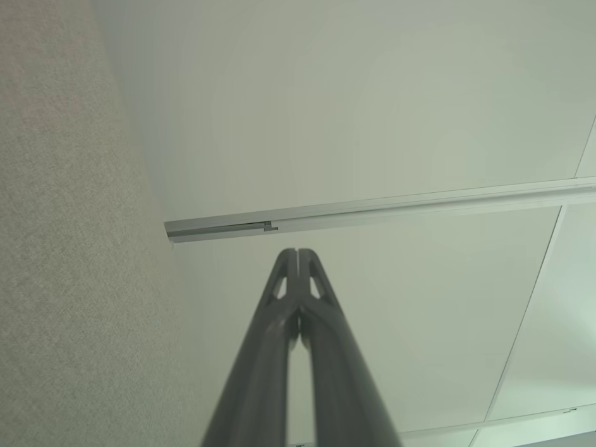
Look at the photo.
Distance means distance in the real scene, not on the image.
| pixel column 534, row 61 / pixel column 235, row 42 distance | 62.1cm |
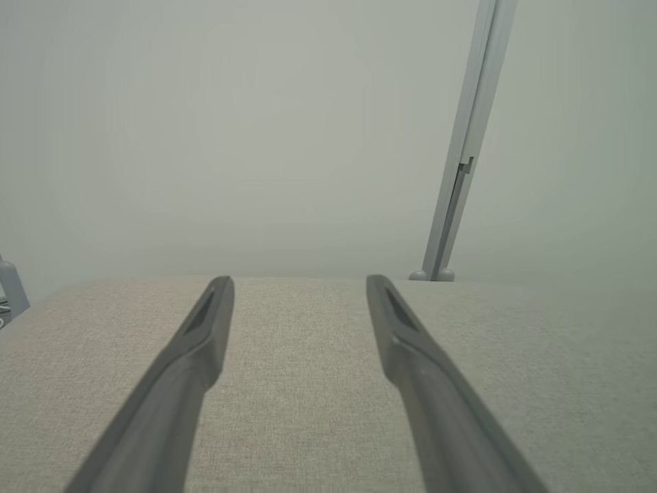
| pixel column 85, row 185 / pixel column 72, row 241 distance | 13.6cm |
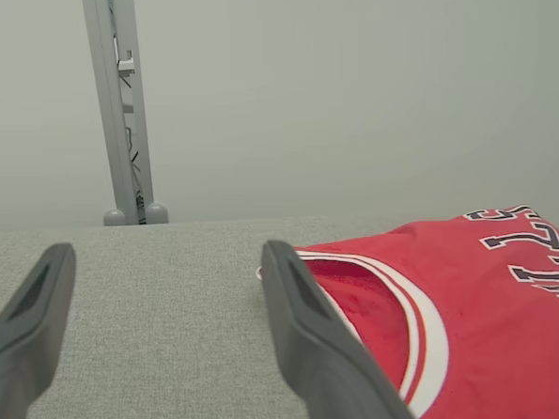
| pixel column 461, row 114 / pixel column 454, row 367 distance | 63.2cm |
